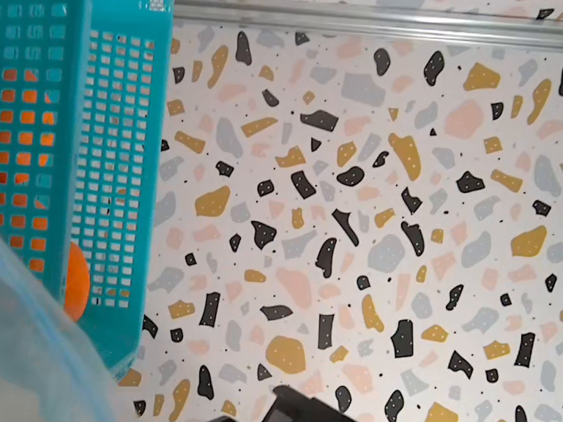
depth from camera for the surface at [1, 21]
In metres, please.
The range from the camera to the surface at [1, 21] is 0.264 metres.
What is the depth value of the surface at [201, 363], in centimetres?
The estimated depth of the surface at [201, 363] from the camera is 73.5 centimetres.
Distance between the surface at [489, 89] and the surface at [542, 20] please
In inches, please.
Measured in 3D, the distance from the surface at [489, 89] to the surface at [542, 20] is 4.0 inches.
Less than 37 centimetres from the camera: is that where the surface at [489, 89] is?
no
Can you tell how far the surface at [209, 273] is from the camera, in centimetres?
The surface at [209, 273] lies at roughly 75.8 centimetres from the camera.
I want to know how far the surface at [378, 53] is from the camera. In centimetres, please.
The surface at [378, 53] lies at roughly 82.7 centimetres from the camera.
